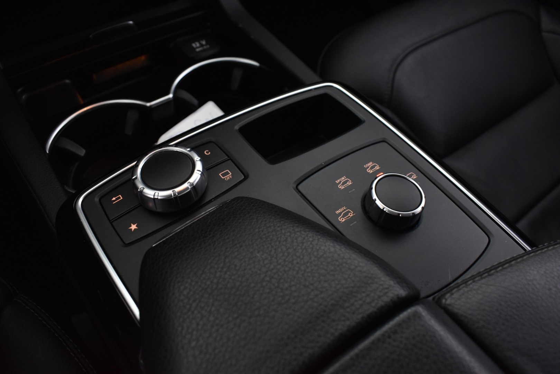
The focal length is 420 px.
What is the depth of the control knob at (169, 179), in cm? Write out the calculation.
Edge pixels: (131, 179), (207, 179)
True size ≈ 4.7 cm
Size in pixels = 207 - 131 = 76 px
Distance = focal length * true size / size in pixels = 420 * 4.7 / 76 = 26.0 cm
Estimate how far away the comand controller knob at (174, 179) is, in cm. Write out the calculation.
Edge pixels: (131, 179), (207, 179)
True size ≈ 4.7 cm
Size in pixels = 207 - 131 = 76 px
Distance = focal length * true size / size in pixels = 420 * 4.7 / 76 = 26.0 cm
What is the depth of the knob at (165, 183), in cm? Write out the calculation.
Edge pixels: (131, 179), (207, 179)
True size ≈ 4.7 cm
Size in pixels = 207 - 131 = 76 px
Distance = focal length * true size / size in pixels = 420 * 4.7 / 76 = 26.0 cm
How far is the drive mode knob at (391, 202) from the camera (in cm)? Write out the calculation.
Edge pixels: (363, 202), (425, 202)
True size ≈ 3.8 cm
Size in pixels = 425 - 363 = 62 px
Distance = focal length * true size / size in pixels = 420 * 3.8 / 62 = 25.7 cm
